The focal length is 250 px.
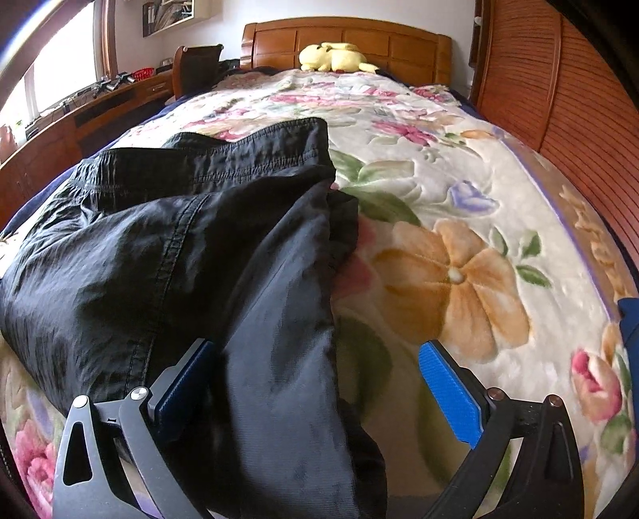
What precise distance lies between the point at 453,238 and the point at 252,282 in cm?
21.2

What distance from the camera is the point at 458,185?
32.9cm

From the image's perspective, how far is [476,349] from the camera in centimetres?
16.5

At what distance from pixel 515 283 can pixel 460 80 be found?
181.1cm

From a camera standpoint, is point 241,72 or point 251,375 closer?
point 251,375

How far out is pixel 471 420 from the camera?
62 mm

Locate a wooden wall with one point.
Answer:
(559, 100)

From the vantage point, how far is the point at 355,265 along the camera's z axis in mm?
205

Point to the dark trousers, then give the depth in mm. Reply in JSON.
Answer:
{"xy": [159, 255], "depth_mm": 133}

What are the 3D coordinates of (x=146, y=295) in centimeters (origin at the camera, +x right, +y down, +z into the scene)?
(-10.3, 1.2, 12.3)

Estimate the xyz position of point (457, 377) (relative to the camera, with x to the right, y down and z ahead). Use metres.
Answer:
(0.052, 0.039, 0.081)

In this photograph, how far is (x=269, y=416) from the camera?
8.8 cm

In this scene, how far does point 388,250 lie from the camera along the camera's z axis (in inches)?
8.65

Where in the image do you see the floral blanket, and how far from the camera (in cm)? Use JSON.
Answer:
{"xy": [459, 223], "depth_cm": 26.3}

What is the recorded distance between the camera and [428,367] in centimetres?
10.8

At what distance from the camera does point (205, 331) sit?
134 millimetres

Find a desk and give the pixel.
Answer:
[80, 115]

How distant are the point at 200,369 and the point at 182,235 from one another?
8.7cm

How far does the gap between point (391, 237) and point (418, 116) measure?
0.632 m

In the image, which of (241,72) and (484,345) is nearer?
(484,345)

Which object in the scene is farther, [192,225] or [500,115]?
[500,115]
